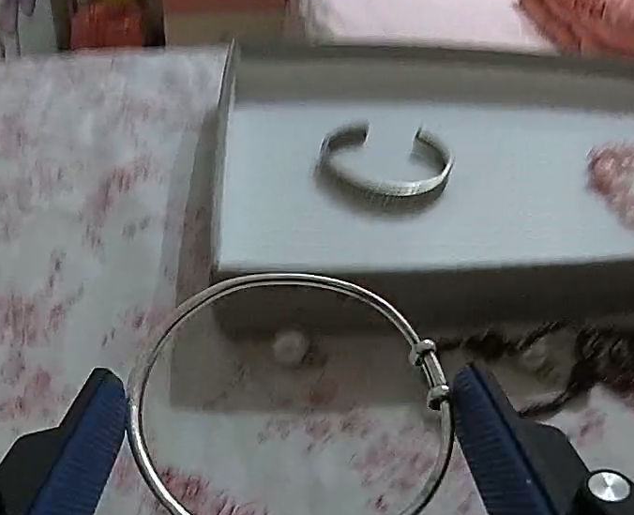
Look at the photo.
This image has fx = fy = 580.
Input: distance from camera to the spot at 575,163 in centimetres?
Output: ~31.4 cm
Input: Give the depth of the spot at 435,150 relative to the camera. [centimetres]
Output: ~30.4 cm
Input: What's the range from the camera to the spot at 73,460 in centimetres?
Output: ~8.5 cm
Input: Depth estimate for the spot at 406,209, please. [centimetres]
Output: ~27.2 cm
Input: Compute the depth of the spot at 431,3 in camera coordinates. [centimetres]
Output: ~144.9 cm
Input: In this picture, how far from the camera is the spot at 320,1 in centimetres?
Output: ~143.4 cm
